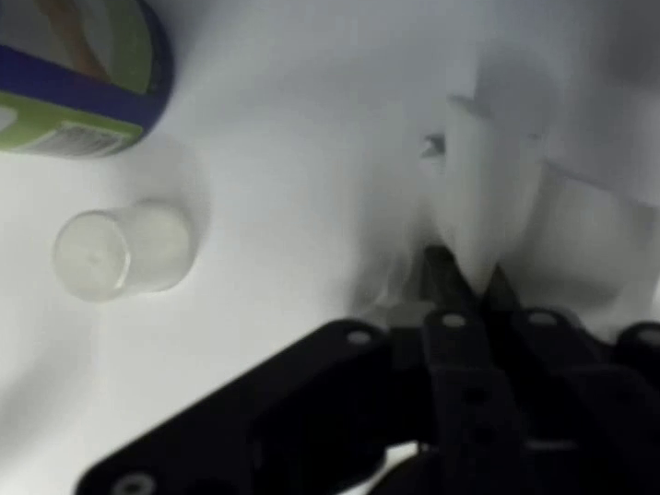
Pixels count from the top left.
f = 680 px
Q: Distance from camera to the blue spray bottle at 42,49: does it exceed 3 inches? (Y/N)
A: Y
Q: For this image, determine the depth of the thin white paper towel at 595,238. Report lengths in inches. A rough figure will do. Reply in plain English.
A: The depth of the thin white paper towel at 595,238 is 6 inches.
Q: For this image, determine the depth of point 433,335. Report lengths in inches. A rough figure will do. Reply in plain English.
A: The range from the camera to point 433,335 is 5 inches.
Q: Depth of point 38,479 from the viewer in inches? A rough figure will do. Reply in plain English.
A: The distance between the lens and point 38,479 is 8 inches.
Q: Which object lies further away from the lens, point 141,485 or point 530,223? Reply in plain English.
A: Depth comparison of point 141,485 and point 530,223: the farther is point 530,223.
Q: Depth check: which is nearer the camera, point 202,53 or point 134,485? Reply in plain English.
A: Comparing point 202,53 and point 134,485, the smaller distance from the camera belongs to point 134,485.
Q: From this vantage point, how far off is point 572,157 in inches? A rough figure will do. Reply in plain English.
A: The distance from the camera to point 572,157 is 7 inches.
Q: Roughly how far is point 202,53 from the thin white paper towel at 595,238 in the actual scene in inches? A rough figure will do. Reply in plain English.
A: A string stretched from point 202,53 to the thin white paper towel at 595,238 would measure 4 inches.
